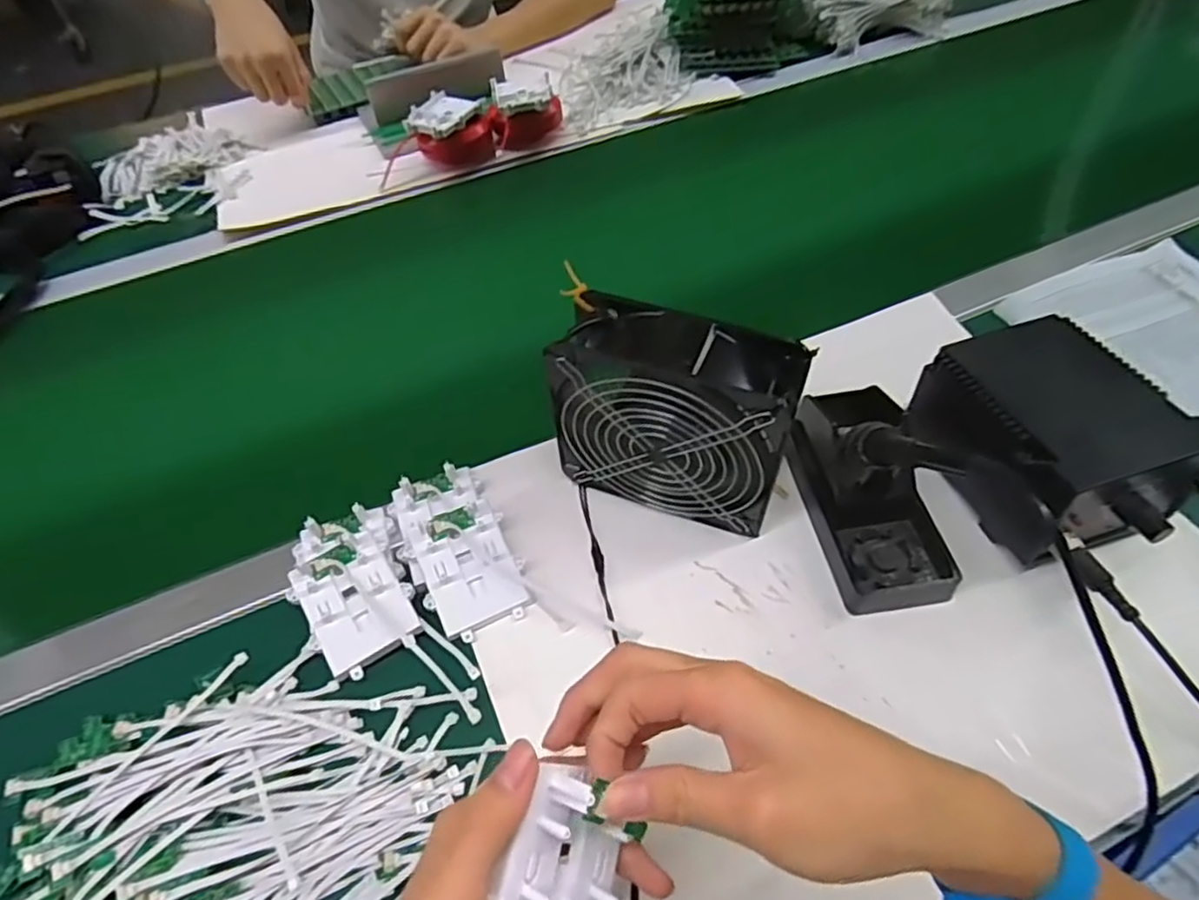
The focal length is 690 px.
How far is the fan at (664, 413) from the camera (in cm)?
46.5
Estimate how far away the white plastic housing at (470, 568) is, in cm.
47.6
